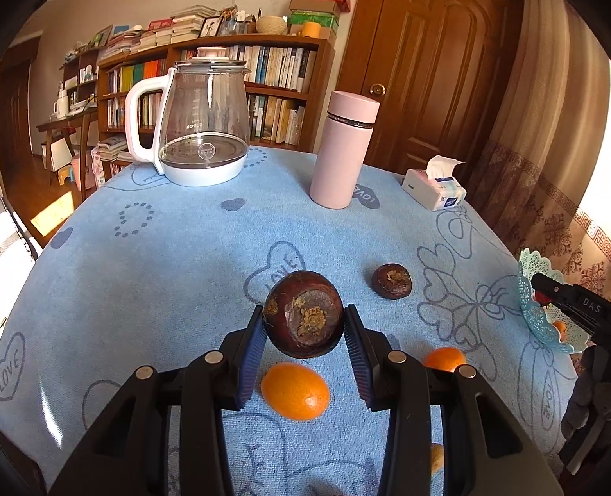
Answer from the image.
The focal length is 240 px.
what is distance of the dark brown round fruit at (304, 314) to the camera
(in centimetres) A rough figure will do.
The depth is 10 centimetres.

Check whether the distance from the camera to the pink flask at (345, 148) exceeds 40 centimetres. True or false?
False.

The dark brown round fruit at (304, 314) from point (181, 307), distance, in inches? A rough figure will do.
Approximately 5 inches.

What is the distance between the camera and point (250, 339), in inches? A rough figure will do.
I'd estimate 3 inches.

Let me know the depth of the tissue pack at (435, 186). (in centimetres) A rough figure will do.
The depth is 39 centimetres.

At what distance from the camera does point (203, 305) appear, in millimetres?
Approximately 182 millimetres.

